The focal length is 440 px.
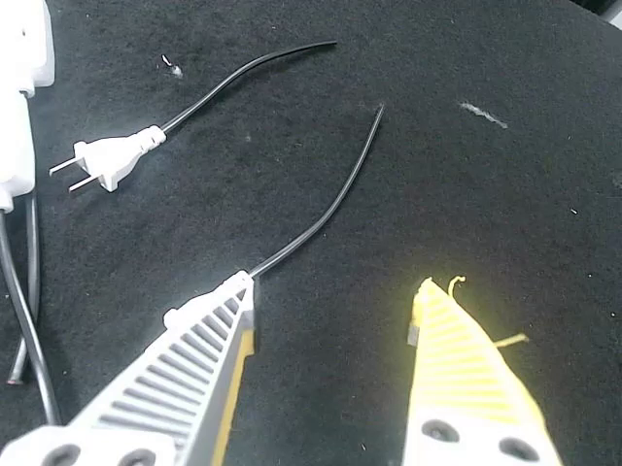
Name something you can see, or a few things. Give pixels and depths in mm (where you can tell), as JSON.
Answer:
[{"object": "thin black cord", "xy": [335, 205]}, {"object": "black cloth table", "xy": [505, 194], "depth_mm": 259}, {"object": "loose white two-prong plug", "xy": [110, 160], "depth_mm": 199}, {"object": "white moulded block", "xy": [21, 68], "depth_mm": 205}]

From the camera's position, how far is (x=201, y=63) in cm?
24.7

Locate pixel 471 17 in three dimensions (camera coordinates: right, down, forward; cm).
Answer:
(12.6, -15.2, 32.6)

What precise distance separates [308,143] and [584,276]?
170mm

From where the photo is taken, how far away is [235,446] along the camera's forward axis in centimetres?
17.3

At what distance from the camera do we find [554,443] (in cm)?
20.2

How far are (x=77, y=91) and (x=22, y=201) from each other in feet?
0.21

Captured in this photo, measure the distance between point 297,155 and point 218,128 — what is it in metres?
0.04

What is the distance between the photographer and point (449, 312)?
0.368 ft

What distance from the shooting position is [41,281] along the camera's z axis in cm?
18.1

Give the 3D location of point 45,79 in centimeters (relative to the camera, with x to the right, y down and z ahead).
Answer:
(-12.3, -7.1, 21.4)

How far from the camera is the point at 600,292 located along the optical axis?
0.800 feet

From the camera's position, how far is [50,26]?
22.5cm

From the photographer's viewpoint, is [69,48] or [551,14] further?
[551,14]

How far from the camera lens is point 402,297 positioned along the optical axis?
21.6cm

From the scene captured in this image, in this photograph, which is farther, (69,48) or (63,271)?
(69,48)

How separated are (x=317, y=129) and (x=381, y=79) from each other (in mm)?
63

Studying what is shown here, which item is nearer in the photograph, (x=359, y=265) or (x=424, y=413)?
(x=424, y=413)
